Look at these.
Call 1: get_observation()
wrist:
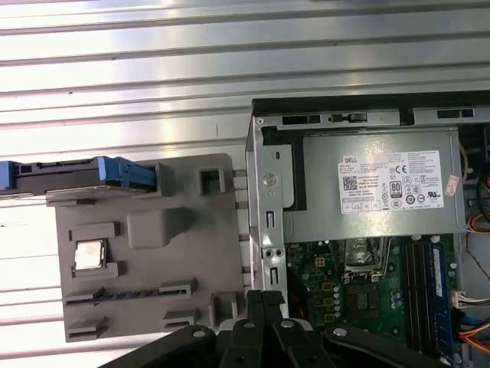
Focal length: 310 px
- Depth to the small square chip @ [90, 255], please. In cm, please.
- 35.4cm
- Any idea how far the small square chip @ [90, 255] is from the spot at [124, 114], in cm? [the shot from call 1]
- 17.7cm
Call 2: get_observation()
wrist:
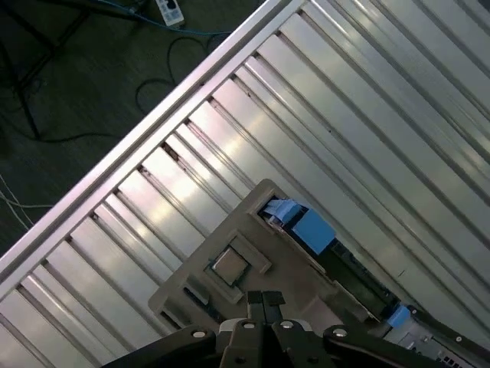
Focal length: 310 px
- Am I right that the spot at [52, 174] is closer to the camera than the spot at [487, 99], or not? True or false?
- false
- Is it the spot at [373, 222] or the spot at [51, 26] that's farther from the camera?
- the spot at [51, 26]
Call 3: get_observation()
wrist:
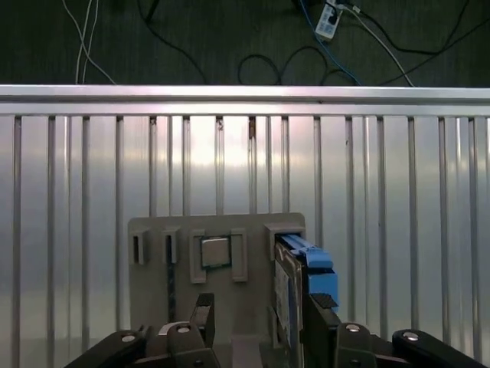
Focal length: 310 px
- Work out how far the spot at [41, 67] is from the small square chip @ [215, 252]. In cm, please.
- 128.5cm
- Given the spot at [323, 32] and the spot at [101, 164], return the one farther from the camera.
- the spot at [323, 32]
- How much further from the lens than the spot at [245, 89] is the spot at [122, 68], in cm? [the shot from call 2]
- 83.4cm
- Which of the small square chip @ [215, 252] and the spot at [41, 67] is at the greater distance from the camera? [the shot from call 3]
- the spot at [41, 67]
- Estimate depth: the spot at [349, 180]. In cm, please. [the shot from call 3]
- 37.9cm
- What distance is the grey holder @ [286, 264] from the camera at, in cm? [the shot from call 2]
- 36.0cm
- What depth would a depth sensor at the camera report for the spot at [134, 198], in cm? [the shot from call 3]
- 36.3cm
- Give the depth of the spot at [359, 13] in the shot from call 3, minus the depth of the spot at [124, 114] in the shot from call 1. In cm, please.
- 87.2cm
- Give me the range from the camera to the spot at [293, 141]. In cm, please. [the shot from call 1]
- 21.5cm
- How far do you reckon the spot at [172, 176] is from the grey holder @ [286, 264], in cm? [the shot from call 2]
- 17.2cm
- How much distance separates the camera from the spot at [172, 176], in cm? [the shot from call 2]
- 36.9cm
